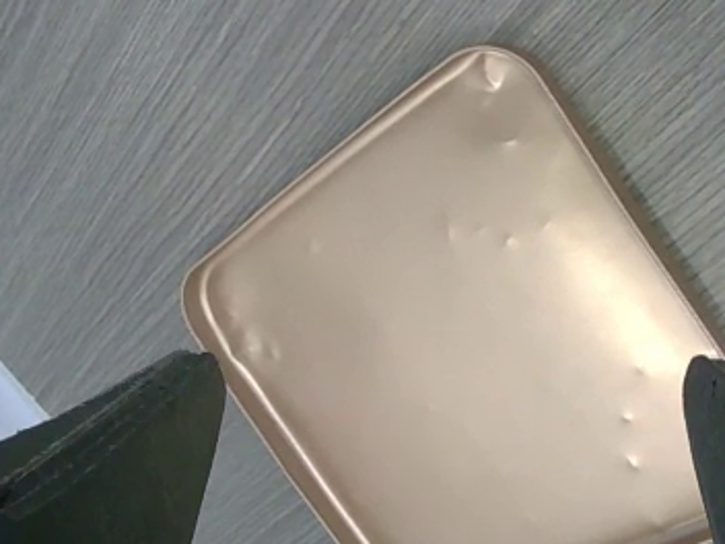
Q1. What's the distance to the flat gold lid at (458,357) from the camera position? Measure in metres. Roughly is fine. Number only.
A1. 0.30

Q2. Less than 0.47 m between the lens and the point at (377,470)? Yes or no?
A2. Yes

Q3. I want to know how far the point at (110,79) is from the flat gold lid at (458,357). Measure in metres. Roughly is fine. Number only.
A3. 0.18

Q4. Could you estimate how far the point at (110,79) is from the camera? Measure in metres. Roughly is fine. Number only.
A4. 0.34

